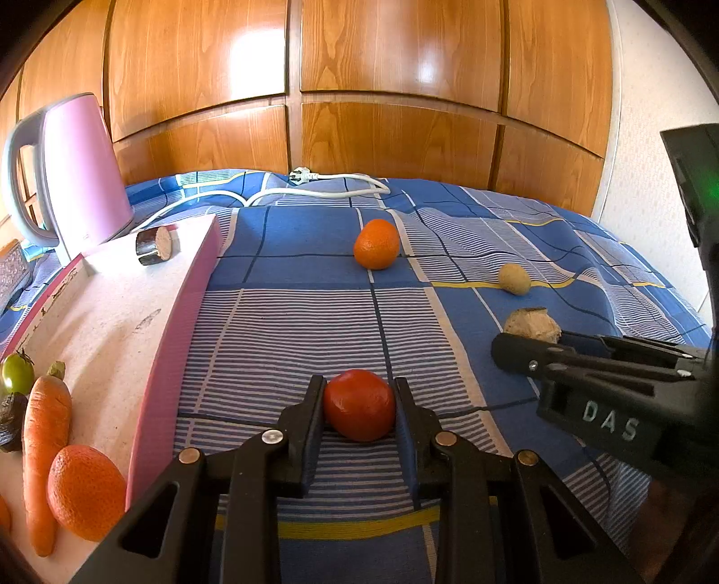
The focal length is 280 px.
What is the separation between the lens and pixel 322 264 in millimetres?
216

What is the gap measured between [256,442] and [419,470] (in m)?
0.05

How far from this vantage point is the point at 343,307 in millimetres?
173

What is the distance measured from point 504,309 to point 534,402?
8.1 centimetres

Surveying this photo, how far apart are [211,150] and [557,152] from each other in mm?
703

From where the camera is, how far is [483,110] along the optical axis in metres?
0.37

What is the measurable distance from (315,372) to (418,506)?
0.08 meters

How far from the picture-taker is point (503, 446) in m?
0.10

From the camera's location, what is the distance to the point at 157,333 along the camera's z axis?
0.14 m

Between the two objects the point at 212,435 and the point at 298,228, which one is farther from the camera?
the point at 298,228

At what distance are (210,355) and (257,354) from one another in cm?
2.7

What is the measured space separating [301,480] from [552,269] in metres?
0.29

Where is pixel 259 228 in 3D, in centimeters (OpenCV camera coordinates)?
(-9.6, -8.3, 25.1)

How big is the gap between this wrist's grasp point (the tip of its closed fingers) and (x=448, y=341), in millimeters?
60

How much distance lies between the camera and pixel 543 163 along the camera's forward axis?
43.3cm

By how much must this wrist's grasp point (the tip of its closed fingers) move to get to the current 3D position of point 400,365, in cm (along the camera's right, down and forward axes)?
(2.2, -0.8, 0.6)

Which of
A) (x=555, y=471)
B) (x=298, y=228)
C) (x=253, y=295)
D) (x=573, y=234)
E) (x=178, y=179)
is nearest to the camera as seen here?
(x=555, y=471)

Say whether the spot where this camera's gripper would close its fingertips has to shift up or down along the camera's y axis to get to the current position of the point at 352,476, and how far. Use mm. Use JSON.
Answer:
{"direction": "down", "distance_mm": 26}

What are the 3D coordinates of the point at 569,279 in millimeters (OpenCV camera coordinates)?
(212, -33, 214)

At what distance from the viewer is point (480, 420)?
4.31 inches

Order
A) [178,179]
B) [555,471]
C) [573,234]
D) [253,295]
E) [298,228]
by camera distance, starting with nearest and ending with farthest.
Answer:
[555,471]
[253,295]
[298,228]
[573,234]
[178,179]

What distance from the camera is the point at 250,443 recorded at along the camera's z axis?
71 millimetres

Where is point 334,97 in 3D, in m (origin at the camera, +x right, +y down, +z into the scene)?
(-0.036, -0.352, 0.347)

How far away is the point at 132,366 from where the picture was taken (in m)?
0.12

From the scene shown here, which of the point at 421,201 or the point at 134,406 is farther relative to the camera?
the point at 421,201

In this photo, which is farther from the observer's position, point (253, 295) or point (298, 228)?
point (298, 228)

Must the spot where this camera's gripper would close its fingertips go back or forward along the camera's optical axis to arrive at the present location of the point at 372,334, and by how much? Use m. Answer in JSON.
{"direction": "forward", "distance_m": 0.024}
